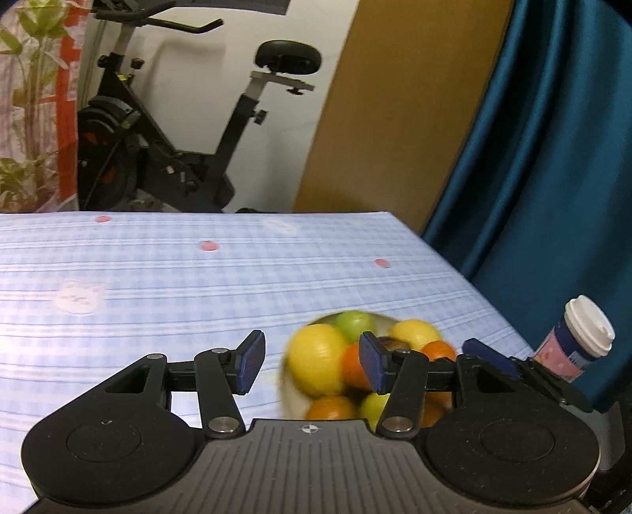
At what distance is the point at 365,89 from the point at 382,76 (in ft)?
0.144

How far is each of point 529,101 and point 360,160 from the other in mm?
401

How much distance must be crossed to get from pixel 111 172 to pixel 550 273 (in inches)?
51.48

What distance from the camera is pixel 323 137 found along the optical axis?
55.9 centimetres

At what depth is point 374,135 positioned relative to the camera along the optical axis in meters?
0.550

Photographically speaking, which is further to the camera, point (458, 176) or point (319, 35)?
point (319, 35)

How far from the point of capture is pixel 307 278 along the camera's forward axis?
34.8cm

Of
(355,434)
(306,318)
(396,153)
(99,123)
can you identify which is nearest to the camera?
(355,434)

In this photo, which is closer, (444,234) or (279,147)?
(444,234)

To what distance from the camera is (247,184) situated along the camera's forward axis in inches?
48.53

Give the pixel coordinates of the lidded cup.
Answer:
(581, 340)

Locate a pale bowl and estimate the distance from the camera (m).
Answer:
(292, 399), 0.203 m

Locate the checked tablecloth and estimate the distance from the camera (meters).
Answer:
(158, 277), 0.282 meters

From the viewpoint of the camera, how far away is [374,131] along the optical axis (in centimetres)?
54.5

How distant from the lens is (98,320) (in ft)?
0.708

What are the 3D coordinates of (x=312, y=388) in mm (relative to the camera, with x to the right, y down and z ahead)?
(-4, 87, 202)

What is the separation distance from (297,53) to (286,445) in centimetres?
83.3

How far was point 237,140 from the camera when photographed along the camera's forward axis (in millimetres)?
854

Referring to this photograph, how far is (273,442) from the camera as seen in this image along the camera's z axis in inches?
2.17

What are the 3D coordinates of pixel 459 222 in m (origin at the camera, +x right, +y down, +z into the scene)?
(0.327, -0.099, 0.627)
